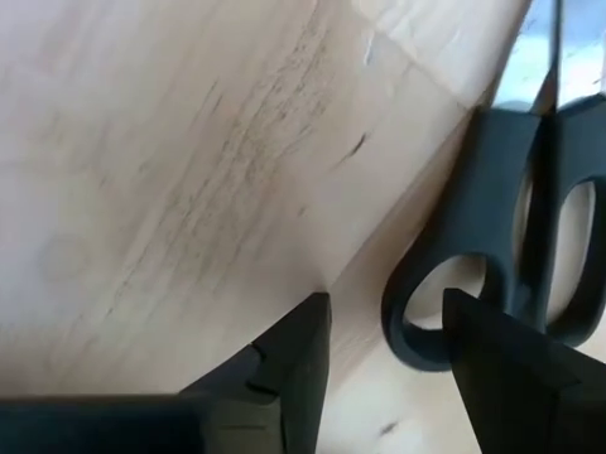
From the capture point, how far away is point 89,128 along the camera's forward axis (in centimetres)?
8.0

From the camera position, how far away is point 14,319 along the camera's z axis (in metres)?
0.095

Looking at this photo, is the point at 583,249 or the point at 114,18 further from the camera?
the point at 583,249

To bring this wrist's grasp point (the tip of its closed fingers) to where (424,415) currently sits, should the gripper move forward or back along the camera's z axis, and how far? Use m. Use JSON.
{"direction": "forward", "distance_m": 0.021}

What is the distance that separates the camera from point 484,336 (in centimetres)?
7.6

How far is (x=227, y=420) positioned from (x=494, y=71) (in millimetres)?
83

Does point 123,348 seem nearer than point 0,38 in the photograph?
No

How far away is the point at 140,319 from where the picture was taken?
0.099 m

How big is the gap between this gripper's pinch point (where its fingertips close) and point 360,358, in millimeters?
19

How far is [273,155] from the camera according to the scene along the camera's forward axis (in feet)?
0.281

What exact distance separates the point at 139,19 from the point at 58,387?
0.087 meters

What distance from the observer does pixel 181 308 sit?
9.9 cm

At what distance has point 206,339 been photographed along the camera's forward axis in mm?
104

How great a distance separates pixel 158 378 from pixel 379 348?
0.058 m

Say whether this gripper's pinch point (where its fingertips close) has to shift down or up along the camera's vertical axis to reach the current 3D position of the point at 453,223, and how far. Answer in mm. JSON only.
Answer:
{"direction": "up", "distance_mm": 21}

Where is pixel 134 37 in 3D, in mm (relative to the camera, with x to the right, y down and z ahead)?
(-29, -33, 74)

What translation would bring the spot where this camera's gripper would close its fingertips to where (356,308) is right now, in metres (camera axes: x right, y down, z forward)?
(-0.007, 0.001, -0.002)

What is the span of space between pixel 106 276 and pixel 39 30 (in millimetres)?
48

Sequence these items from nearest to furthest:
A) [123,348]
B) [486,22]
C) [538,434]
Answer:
[538,434]
[486,22]
[123,348]

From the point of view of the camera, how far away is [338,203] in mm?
92

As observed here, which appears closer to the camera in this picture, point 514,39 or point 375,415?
point 514,39

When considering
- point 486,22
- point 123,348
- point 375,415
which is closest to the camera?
point 486,22

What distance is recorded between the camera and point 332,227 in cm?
9.5

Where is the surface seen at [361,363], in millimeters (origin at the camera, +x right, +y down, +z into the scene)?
(17, 39, 114)

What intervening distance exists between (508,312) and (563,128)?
0.157 ft

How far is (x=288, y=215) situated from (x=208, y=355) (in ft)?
0.141

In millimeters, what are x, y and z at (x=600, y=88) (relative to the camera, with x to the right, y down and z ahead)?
(68, -32, 87)
